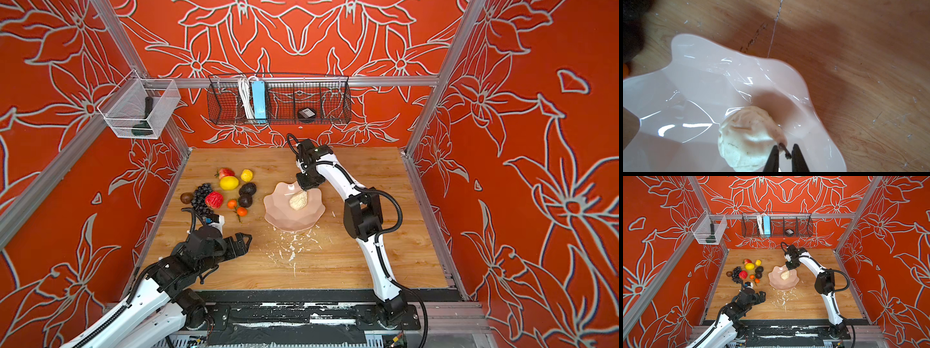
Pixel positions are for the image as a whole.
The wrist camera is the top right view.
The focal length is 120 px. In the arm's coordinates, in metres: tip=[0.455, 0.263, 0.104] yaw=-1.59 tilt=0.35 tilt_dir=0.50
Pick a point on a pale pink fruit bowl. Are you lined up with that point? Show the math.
Pale pink fruit bowl: pixel (693, 63)
Spot straight below the gripper: (787, 135)
Error right in the picture ≈ -0.102 m
Error up in the picture ≈ 0.063 m
Picture right, in the arm's axes = (cos(yaw), sin(yaw)) = (cos(-1.59), sin(-1.59)) = (-0.019, -1.000)
Picture up, in the arm's axes = (-sin(yaw), cos(yaw)) = (1.000, -0.019)
Move = error right × picture right + error up × picture up = -0.102 × (-0.019, -1.000) + 0.063 × (1.000, -0.019) = (0.065, 0.101) m
Goal = tip + move = (0.455, 0.263) + (0.065, 0.101) = (0.520, 0.364) m
Length of the move = √(0.065² + 0.101²) = 0.120 m
Lined up (within 0.02 m)? 0.120 ≥ 0.02, so no
